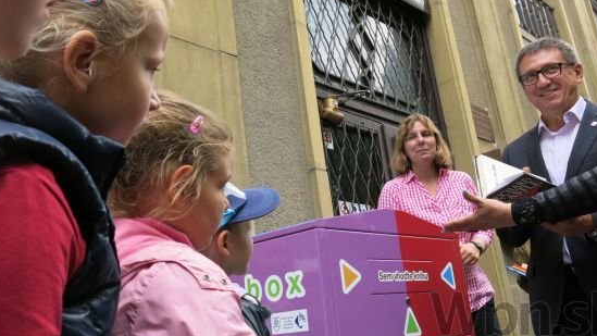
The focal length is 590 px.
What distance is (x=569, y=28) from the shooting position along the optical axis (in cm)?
998

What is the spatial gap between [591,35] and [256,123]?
939 cm

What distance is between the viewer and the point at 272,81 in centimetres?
397

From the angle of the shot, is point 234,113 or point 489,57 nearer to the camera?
point 234,113

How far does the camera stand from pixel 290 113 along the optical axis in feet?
13.1

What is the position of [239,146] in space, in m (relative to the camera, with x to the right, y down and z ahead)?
(-0.35, -0.13, 3.45)

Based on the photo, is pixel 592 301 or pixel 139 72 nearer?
pixel 139 72

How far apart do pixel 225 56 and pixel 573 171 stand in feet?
6.86

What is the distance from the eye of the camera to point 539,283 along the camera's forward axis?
7.84 ft

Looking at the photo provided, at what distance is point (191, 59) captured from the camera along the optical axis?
11.1 feet

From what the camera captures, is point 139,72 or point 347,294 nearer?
point 139,72

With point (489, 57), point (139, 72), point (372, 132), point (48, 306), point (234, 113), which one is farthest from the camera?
point (489, 57)

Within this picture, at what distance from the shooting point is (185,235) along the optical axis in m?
1.42

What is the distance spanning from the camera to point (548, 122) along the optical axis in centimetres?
262

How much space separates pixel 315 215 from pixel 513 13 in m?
5.56

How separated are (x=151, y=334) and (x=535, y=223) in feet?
5.25

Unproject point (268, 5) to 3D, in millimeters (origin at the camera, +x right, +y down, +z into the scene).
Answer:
(-218, -1156, 4187)

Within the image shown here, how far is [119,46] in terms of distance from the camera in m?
1.05

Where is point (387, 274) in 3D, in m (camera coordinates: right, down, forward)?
(0.37, 0.45, 2.49)

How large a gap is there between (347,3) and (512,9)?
3638 millimetres

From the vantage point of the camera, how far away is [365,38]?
5.54 meters

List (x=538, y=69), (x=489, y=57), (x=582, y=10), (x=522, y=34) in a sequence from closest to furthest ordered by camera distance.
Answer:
(x=538, y=69) < (x=489, y=57) < (x=522, y=34) < (x=582, y=10)

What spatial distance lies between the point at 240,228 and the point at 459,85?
470cm
